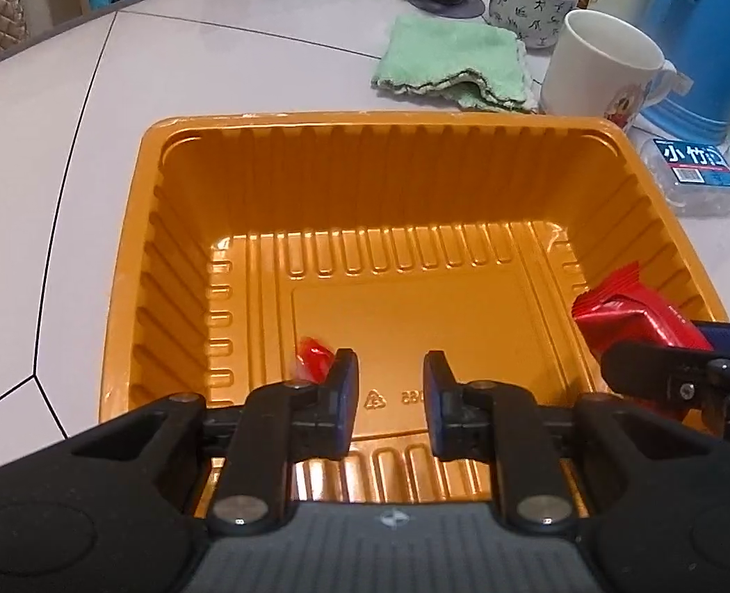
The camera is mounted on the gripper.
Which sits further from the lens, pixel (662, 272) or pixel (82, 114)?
Pixel (82, 114)
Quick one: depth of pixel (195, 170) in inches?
Roughly 9.9 inches
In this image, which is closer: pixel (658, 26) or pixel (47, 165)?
Pixel (47, 165)
